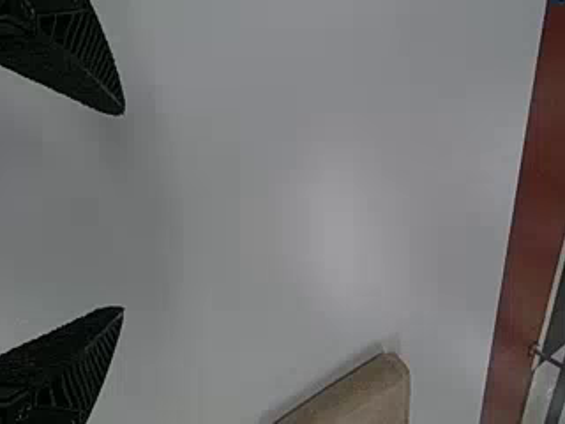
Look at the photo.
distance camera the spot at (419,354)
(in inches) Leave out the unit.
18.8
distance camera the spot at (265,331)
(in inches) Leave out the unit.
12.9
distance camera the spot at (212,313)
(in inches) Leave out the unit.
11.5
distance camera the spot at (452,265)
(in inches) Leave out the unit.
17.9
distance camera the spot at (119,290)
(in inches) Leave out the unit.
9.7
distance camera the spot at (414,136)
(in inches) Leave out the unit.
13.7
